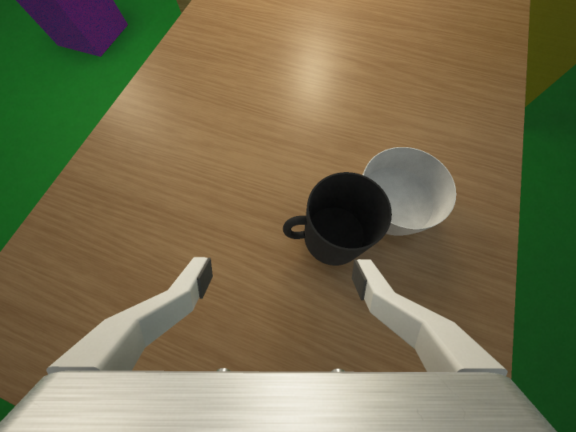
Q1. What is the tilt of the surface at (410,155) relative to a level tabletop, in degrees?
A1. Approx. 87 degrees.

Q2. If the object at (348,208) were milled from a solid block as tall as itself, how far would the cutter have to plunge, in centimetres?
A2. Approx. 10 cm.

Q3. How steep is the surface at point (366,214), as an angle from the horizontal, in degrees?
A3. Approx. 90 degrees.

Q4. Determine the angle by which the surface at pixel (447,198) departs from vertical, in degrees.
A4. Approx. 3 degrees.

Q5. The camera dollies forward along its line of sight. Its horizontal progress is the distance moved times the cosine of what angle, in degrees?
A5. Approx. 70 degrees.

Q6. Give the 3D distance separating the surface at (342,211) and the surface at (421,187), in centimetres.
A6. Approx. 13 cm.

